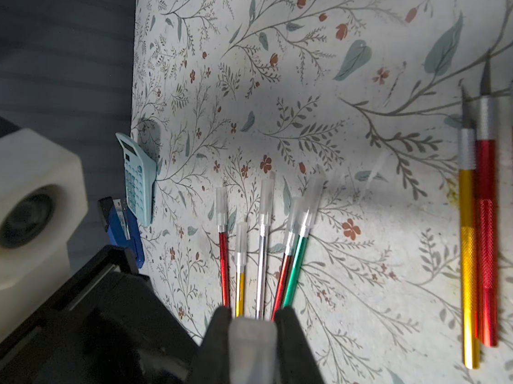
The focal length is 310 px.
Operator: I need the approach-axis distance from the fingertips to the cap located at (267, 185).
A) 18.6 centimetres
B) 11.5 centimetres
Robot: A) 18.6 centimetres
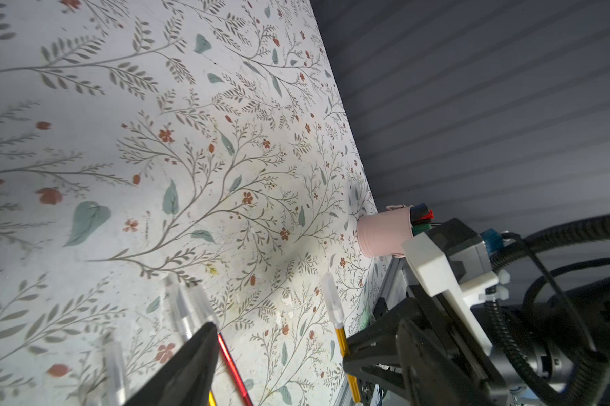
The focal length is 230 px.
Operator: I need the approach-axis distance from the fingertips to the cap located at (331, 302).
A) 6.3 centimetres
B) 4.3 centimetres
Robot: A) 6.3 centimetres
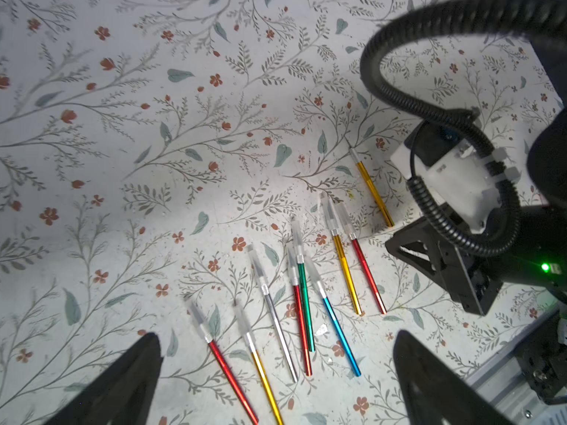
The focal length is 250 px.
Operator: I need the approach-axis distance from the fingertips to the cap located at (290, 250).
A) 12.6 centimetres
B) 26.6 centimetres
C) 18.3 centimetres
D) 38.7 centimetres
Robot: C) 18.3 centimetres
